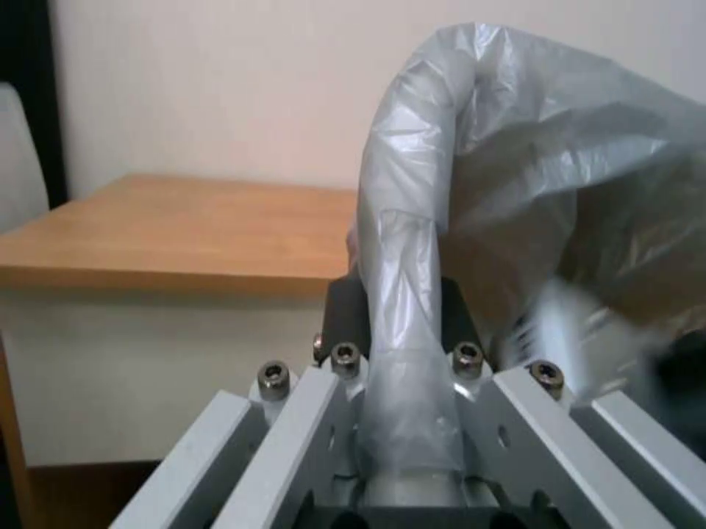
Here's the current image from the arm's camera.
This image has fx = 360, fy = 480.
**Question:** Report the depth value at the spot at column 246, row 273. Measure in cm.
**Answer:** 29.6 cm from the camera.

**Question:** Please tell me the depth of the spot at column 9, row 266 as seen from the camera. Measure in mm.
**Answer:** Roughly 270 mm from the viewpoint.

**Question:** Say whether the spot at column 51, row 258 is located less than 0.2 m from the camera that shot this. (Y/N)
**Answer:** N

